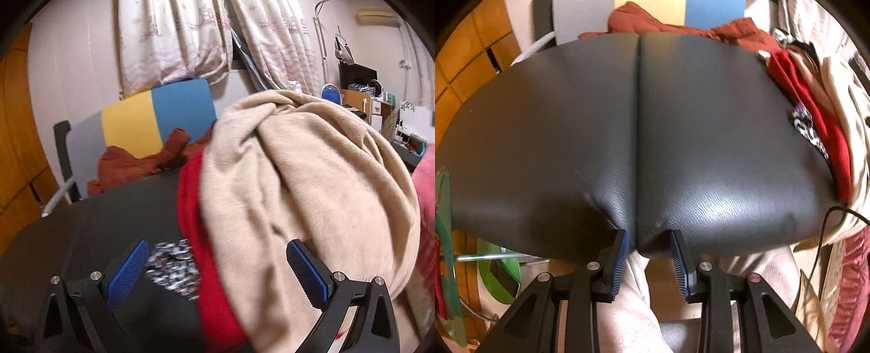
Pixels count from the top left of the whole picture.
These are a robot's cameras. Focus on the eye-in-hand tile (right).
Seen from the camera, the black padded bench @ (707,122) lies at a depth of 165 mm.
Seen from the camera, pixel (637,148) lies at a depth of 157 mm.
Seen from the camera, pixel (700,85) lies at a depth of 188 mm.
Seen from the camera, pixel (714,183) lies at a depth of 140 mm.
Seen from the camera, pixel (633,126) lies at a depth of 163 mm.
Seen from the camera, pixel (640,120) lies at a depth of 167 mm.
